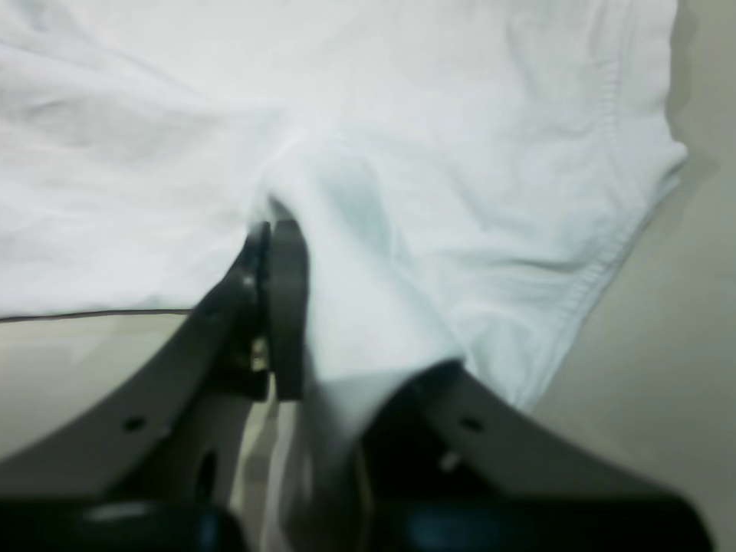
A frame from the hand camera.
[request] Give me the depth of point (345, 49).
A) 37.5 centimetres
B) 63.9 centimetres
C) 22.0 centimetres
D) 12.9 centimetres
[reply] C
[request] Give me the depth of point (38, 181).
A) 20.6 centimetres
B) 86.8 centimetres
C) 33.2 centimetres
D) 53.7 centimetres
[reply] A
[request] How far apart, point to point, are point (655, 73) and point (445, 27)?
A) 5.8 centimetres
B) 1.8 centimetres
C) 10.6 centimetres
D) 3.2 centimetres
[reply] C
